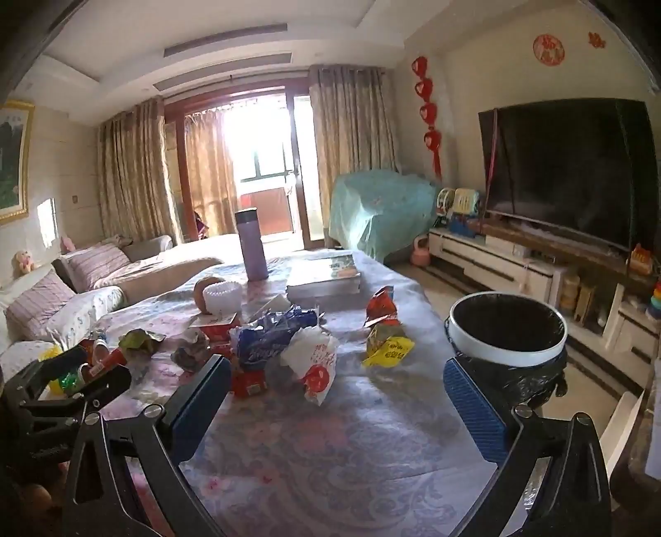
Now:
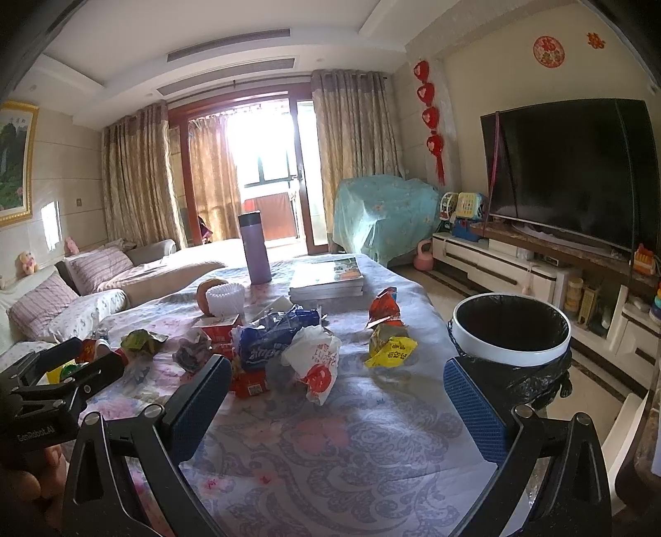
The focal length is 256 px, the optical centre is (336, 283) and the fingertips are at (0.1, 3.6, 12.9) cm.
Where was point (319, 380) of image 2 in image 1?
[317, 381]
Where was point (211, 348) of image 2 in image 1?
[210, 348]
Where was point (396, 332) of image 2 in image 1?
[393, 332]
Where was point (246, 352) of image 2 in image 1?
[245, 353]
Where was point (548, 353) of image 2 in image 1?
[544, 354]
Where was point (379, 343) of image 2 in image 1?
[377, 343]
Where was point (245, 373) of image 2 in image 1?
[244, 373]
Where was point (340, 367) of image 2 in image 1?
[338, 366]
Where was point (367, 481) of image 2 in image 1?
[366, 480]
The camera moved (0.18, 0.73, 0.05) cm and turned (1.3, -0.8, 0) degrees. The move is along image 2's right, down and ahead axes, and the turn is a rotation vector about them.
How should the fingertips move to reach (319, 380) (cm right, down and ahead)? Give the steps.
In image 1: (317, 381)
Lens distortion: small
Corrected for the turn = (317, 381) rotated by (-1.3, 0.8, 0) degrees = (320, 388)
Disparity in y = 388 − 380 = 8 px, too small to triangulate
Estimated depth ≈ 23.9 cm
Right of the camera ≈ -1.6 cm
Down from the camera ≈ 9.5 cm
From the fingertips = (right, down, depth) − fingertips = (-1.6, 9.5, 23.9) − (0.1, 3.6, 12.9) = (-1.7, 5.9, 11.0) cm
Is that point where the fingertips would close? no
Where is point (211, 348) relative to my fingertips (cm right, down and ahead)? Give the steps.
In image 1: (210, 348)
Lens distortion: too large to triangulate
Estimated depth ≈ 32.0 cm
Right of the camera ≈ -17.4 cm
Down from the camera ≈ 9.1 cm
From the fingertips = (right, down, depth) − fingertips = (-17.4, 9.1, 32.0) − (0.1, 3.6, 12.9) = (-17.5, 5.5, 19.1) cm
Is that point where the fingertips would close? no
